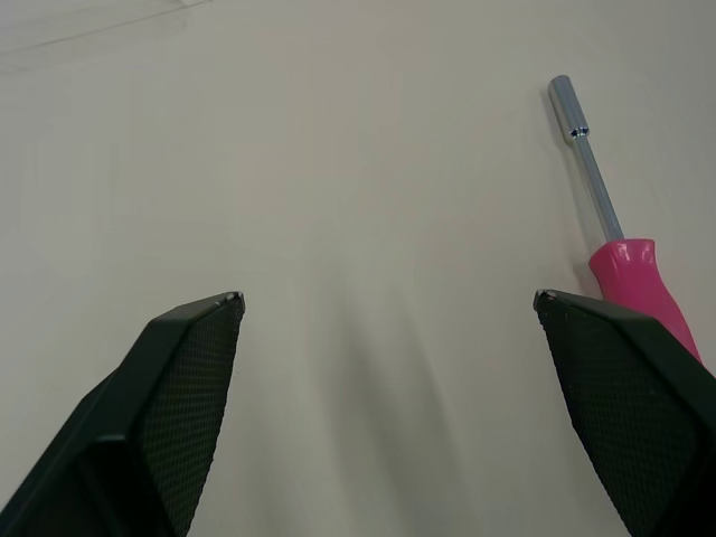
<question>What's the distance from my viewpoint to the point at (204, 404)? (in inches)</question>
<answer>3.0 in.</answer>
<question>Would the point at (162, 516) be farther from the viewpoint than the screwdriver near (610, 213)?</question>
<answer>No.</answer>
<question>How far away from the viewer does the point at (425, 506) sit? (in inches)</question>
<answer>5.4 in.</answer>
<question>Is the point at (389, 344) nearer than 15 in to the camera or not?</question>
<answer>Yes.</answer>
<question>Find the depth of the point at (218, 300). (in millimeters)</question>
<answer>91 mm.</answer>
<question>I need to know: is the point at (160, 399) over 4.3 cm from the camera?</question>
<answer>Yes.</answer>
